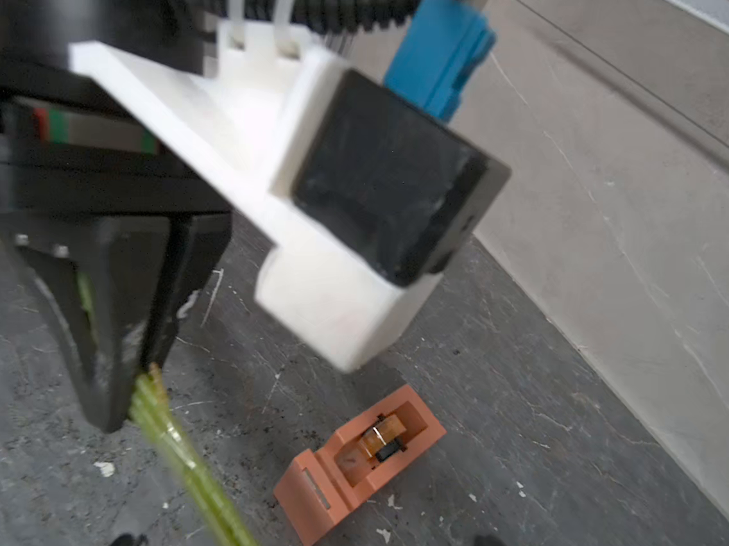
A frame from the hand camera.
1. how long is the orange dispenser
approximately 4.8 in
